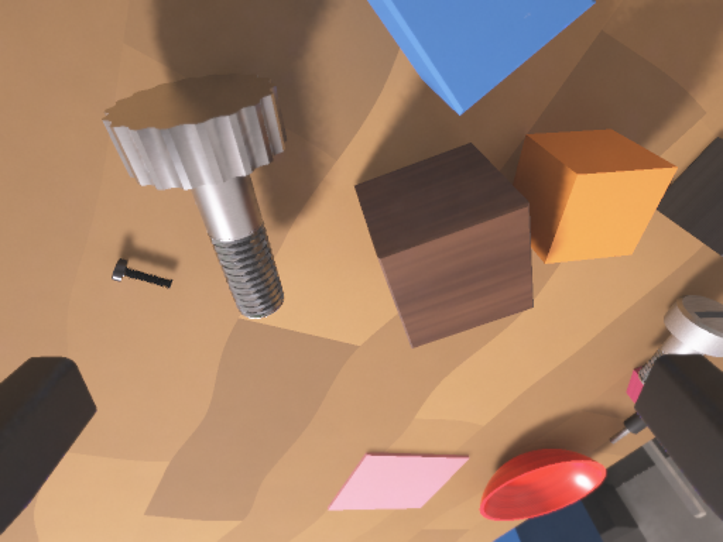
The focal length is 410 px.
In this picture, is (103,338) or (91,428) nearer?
(103,338)

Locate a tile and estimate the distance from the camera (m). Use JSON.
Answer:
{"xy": [396, 480], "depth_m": 0.278}

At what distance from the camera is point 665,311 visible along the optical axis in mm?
210

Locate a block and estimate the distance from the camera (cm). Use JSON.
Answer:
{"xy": [589, 192], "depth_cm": 11.6}

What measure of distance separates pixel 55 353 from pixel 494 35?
0.603 ft

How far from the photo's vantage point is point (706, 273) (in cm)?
19.6

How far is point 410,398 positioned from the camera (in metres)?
0.222

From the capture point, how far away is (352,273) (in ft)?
0.523

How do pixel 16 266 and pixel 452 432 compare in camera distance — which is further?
pixel 452 432

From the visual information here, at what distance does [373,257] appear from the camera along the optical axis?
0.156 metres

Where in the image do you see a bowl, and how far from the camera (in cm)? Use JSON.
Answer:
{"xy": [540, 484], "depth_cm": 31.7}

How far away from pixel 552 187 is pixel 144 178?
0.362 feet

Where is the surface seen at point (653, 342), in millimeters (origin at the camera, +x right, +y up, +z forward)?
(162, -40, 227)

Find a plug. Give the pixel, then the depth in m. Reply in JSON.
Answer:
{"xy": [630, 425], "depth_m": 0.276}

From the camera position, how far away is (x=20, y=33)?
96 mm

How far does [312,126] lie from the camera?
0.398 ft

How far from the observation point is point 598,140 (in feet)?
0.428

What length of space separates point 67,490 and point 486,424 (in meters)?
0.241

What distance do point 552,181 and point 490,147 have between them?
24mm

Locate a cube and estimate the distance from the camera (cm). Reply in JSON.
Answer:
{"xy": [451, 243], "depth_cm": 10.6}

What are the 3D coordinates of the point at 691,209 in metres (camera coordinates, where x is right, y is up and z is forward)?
(0.119, 0.022, 0.148)

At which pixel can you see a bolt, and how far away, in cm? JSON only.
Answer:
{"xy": [211, 150], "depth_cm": 8.3}

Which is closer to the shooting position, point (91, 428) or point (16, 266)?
point (16, 266)
